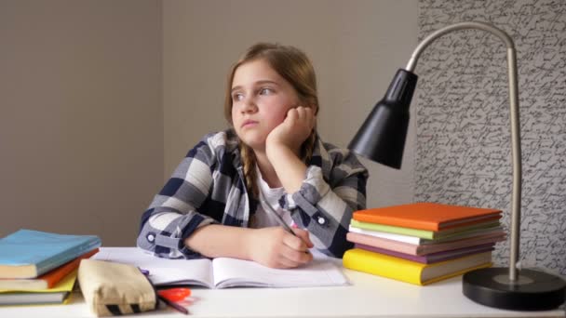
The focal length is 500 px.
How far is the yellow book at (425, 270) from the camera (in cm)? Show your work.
Edges: (342, 262), (490, 266)
Physical size across the line of sight ≈ 25.0 cm
Size in the image = √((490 - 342)² + (266 - 262)²) = 148 px
Distance from the camera = focal length · physical size / size in the image = 500 · 25.0 / 148 = 84.5 cm
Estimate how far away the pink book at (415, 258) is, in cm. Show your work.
Edges: (356, 248), (494, 248)
Physical size across the line of sight ≈ 23.8 cm
Size in the image = 494 - 356 = 138 px
Distance from the camera = focal length · physical size / size in the image = 500 · 23.8 / 138 = 86.2 cm
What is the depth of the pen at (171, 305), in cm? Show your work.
Edges: (157, 296), (189, 313)
Physical size across the line of sight ≈ 4.9 cm
Size in the image = √((189 - 157)² + (313 - 296)²) = 36 px
Distance from the camera = focal length · physical size / size in the image = 500 · 4.9 / 36 = 68.1 cm
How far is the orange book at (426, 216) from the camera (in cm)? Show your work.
Edges: (352, 214), (498, 214)
Physical size across the line of sight ≈ 25.7 cm
Size in the image = 498 - 352 = 146 px
Distance from the camera = focal length · physical size / size in the image = 500 · 25.7 / 146 = 88.0 cm
